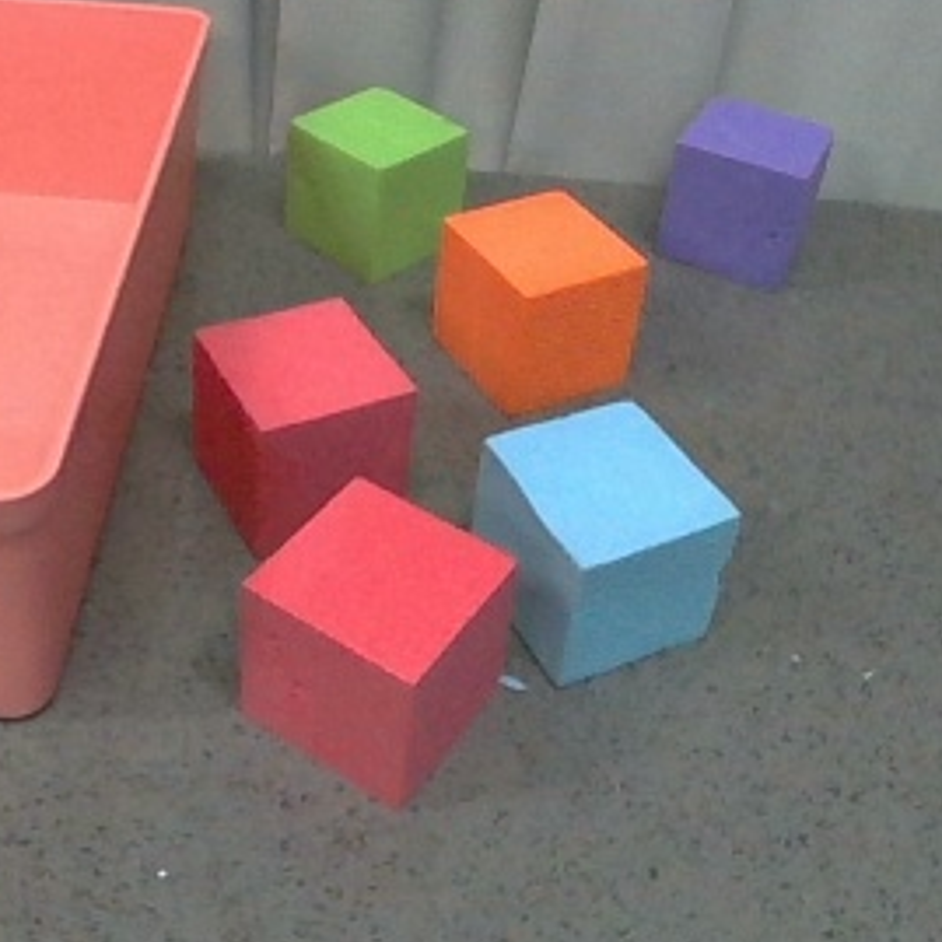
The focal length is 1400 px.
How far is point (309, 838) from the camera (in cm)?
39.8
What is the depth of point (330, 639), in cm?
38.6
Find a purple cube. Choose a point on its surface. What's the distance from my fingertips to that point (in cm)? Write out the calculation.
Where the fingertips would meet: pixel (478, 558), depth ≈ 10.2 cm
Purple cube: pixel (747, 162), depth ≈ 63.3 cm
Ahead = object depth - fingertip depth = 63.3 - 10.2 = 53.1 cm
Right of the fingertips ≈ 17.6 cm
Down from the fingertips ≈ -8.3 cm
Straight-line distance = √(ahead² + right² + down²) = √(53.1² + 17.6² + (-8.3)²) = 56.6 cm
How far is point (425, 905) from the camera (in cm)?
38.2
